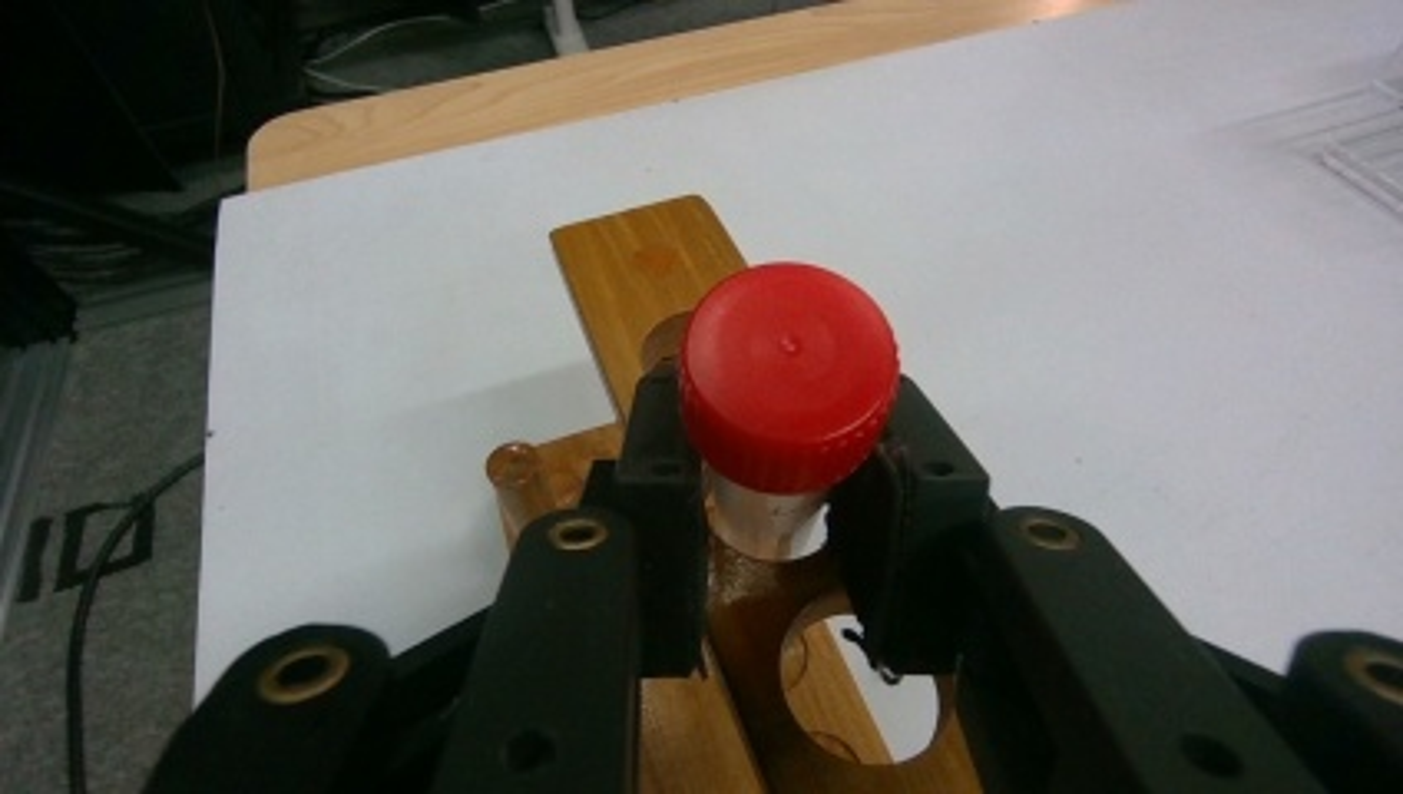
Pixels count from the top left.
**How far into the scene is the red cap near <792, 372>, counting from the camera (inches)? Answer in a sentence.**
From the lens, the red cap near <792, 372> is about 2.3 inches away.

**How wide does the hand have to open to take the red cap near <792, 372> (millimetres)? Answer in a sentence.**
Side to side, the width of the red cap near <792, 372> is about 18 millimetres.

